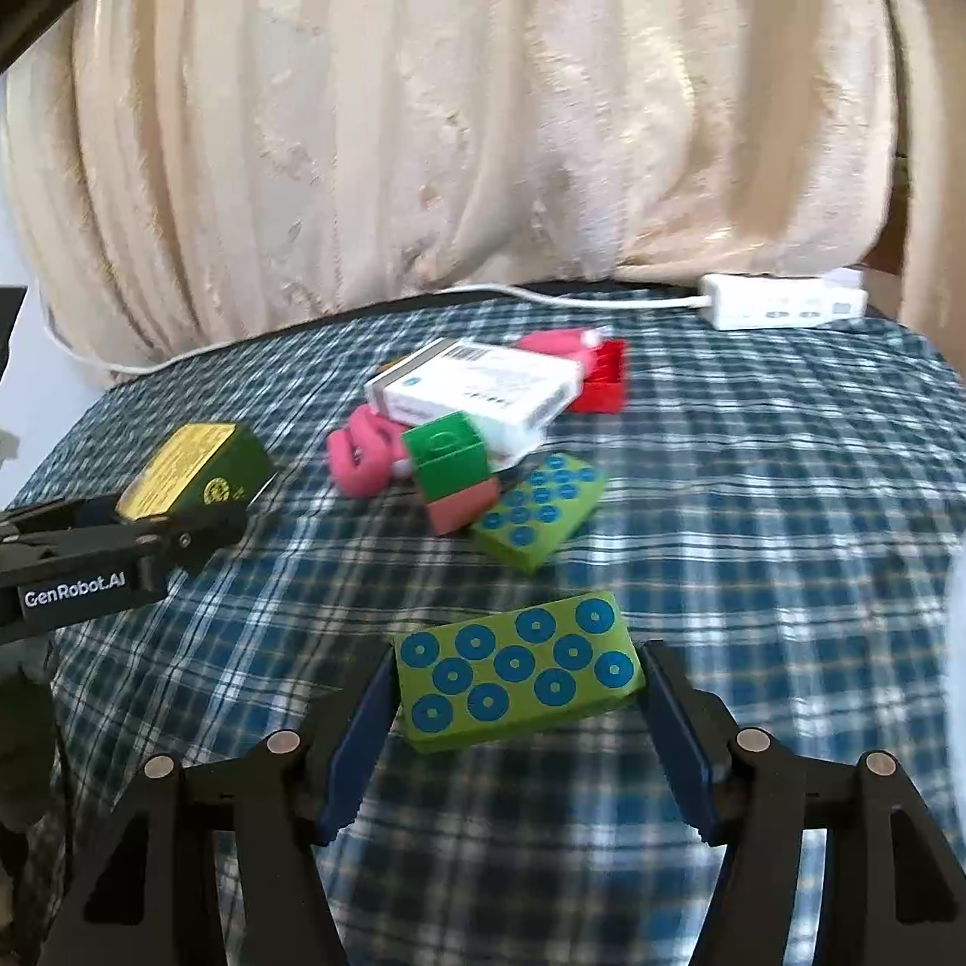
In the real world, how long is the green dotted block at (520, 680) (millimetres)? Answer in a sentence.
A ruler laid along the green dotted block at (520, 680) would read about 59 millimetres.
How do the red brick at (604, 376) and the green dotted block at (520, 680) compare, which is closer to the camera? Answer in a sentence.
Between the red brick at (604, 376) and the green dotted block at (520, 680), the one closer to the camera is the green dotted block.
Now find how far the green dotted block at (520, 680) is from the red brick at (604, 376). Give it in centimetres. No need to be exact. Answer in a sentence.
The red brick at (604, 376) and the green dotted block at (520, 680) are 20 centimetres apart.
